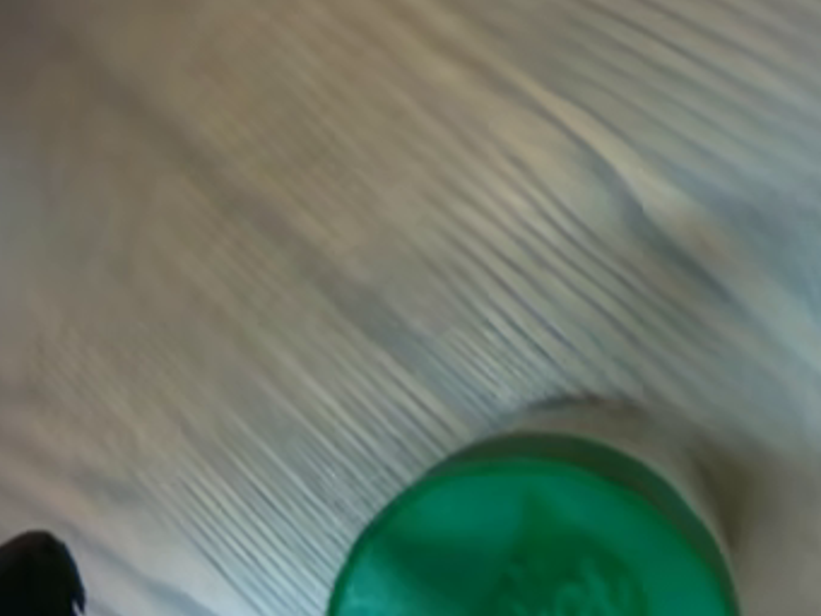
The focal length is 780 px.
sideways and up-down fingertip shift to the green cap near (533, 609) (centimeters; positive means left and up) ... -0.8, -1.8
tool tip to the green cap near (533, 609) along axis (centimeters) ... 1.2
